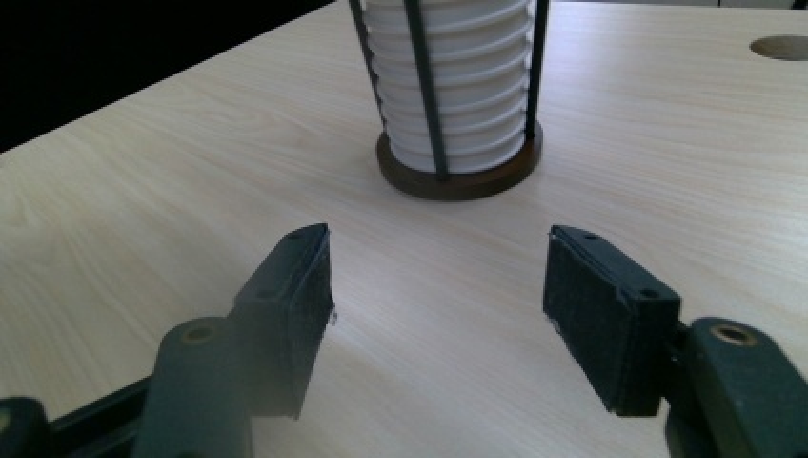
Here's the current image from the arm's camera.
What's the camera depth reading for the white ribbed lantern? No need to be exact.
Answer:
It's roughly 8in from the lens.
